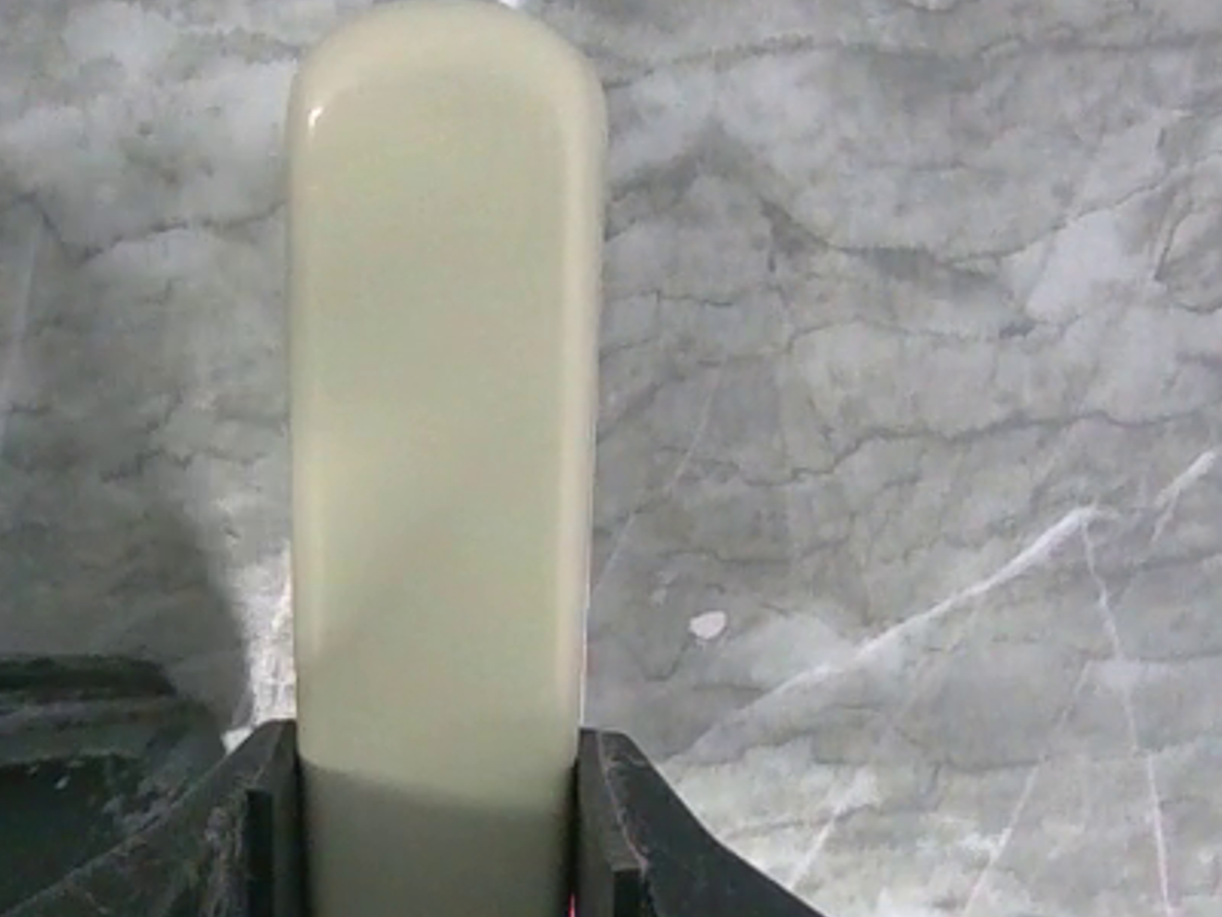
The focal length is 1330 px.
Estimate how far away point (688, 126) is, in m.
0.146
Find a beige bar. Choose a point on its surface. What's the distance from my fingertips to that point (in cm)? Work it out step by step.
Where the fingertips would meet: pixel (449, 769), depth ≈ 14.9 cm
Beige bar: pixel (444, 105), depth ≈ 11.1 cm
Ahead = object depth - fingertip depth = 11.1 - 14.9 = -3.8 cm
Right of the fingertips ≈ 0.1 cm
Down from the fingertips ≈ -6.0 cm
Total distance = sqrt(ahead^2 + right^2 + down^2) = sqrt((-3.8)^2 + 0.1^2 + (-6.0)^2) = 7.1 cm
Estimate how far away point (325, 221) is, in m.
0.114
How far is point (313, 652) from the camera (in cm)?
12.7
